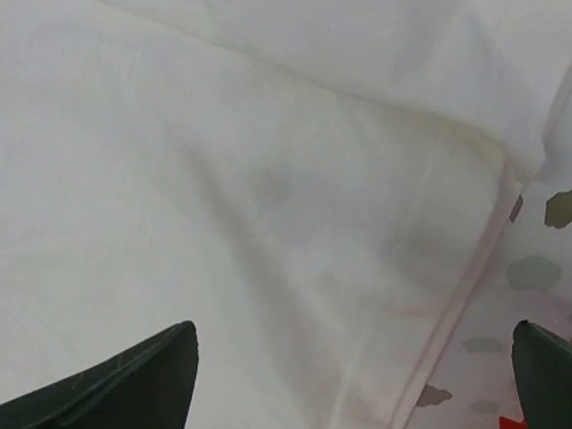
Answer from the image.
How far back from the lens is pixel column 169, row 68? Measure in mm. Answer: About 212 millimeters from the camera.
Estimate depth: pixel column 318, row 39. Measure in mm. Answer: 192 millimeters from the camera.
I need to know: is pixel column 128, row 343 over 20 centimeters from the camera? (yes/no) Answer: yes
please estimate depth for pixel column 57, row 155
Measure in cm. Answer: It's roughly 23.8 centimeters from the lens.
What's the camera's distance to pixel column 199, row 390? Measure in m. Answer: Roughly 0.252 meters from the viewpoint.
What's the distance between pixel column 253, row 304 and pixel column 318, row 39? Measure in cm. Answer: It comes to 10.6 centimeters.
